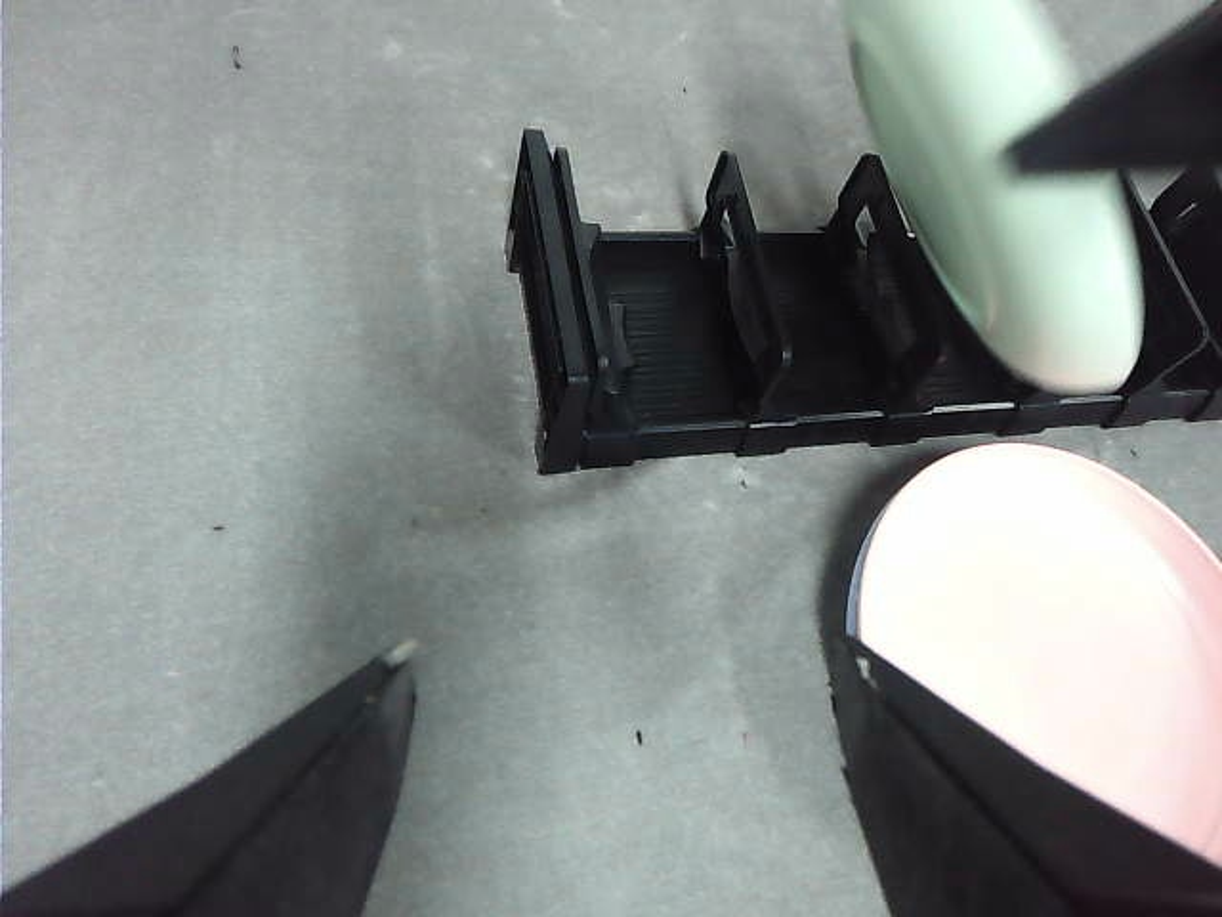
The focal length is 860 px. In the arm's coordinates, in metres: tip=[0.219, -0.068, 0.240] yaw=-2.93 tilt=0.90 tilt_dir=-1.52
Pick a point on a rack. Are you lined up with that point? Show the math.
Rack: at (667, 362)
Where the gripper would land if lowered vertically: (510, 848)
Error right in the image ≈ 0.059 m
Error up in the image ≈ 0.207 m
Image right, in the arm's axes = (cos(yaw), sin(yaw)) = (cos(-2.93), sin(-2.93)) = (-0.978, -0.210)
Image up, in the arm's axes = (-sin(yaw), cos(yaw)) = (0.210, -0.978)
Move = error right × image right + error up × image up = 0.059 × (-0.978, -0.210) + 0.207 × (0.210, -0.978) = (-0.014, -0.215) m
New position = tip + move = (0.219, -0.068) + (-0.014, -0.215) = (0.205, -0.283) m
Distance to move = √((-0.014)² + (-0.215)²) = 0.215 m
Lined up (within 0.02 m)? 0.215 ≥ 0.02, so no
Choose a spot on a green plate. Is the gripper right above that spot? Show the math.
Green plate: at (993, 190)
Where the gripper would land if lowered vertically: (510, 848)
Error right in the image ≈ 0.095 m
Error up in the image ≈ 0.130 m
Image right, in the arm's axes = (cos(yaw), sin(yaw)) = (cos(-2.93), sin(-2.93)) = (-0.978, -0.210)
Image up, in the arm's axes = (-sin(yaw), cos(yaw)) = (0.210, -0.978)
Move = error right × image right + error up × image up = 0.095 × (-0.978, -0.210) + 0.130 × (0.210, -0.978) = (-0.066, -0.147) m
New position = tip + move = (0.219, -0.068) + (-0.066, -0.147) = (0.153, -0.215) m
Distance to move = √((-0.066)² + (-0.147)²) = 0.161 m
Lined up (within 0.02 m)? 0.161 ≥ 0.02, so no
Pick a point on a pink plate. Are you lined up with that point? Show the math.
Pink plate: at (1072, 614)
Where the gripper would land if lowered vertically: (510, 848)
Error right in the image ≈ 0.248 m
Error up in the image ≈ 0.100 m
Image right, in the arm's axes = (cos(yaw), sin(yaw)) = (cos(-2.93), sin(-2.93)) = (-0.978, -0.210)
Image up, in the arm's axes = (-sin(yaw), cos(yaw)) = (0.210, -0.978)
Move = error right × image right + error up × image up = 0.248 × (-0.978, -0.210) + 0.100 × (0.210, -0.978) = (-0.222, -0.150) m
New position = tip + move = (0.219, -0.068) + (-0.222, -0.150) = (-0.003, -0.218) m
Distance to move = √((-0.222)² + (-0.150)²) = 0.268 m
Lined up (within 0.02 m)? 0.268 ≥ 0.02, so no
